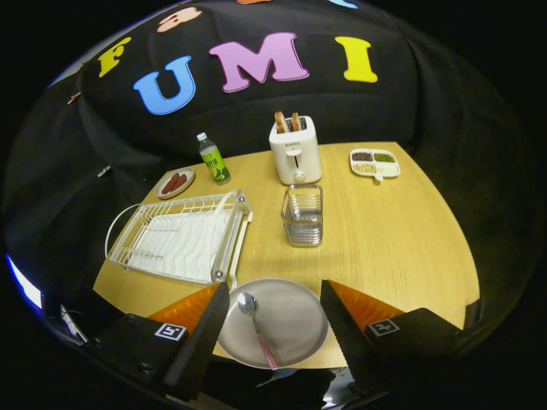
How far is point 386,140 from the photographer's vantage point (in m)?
0.778

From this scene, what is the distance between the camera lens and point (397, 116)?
26.17 inches

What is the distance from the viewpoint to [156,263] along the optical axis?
43.4 cm

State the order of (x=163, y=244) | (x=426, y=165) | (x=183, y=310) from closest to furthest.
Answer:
1. (x=183, y=310)
2. (x=163, y=244)
3. (x=426, y=165)

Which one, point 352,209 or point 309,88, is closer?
point 352,209

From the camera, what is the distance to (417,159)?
0.788 metres

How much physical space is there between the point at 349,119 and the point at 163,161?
1006mm

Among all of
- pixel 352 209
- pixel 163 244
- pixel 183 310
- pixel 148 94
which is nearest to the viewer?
pixel 183 310

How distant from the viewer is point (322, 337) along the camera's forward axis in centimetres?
21.3

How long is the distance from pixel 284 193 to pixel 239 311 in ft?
1.209

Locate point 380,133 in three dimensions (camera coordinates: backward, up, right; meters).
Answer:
(-0.753, 0.414, 0.529)

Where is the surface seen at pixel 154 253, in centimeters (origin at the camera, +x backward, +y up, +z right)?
(-46.6, -16.5, -36.4)

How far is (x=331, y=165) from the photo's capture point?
0.588 m

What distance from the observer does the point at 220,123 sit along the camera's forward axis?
2.465 feet

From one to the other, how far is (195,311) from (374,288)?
30.3 cm

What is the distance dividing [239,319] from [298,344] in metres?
0.120

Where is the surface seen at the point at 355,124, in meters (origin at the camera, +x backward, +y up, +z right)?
(-0.734, 0.431, 0.376)

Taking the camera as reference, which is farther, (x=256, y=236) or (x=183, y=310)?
(x=256, y=236)

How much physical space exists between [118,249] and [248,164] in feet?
1.964

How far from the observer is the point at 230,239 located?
41.9 cm

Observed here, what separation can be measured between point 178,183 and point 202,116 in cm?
36.5

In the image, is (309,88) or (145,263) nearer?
(145,263)

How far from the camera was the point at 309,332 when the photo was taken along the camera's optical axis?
0.233 metres
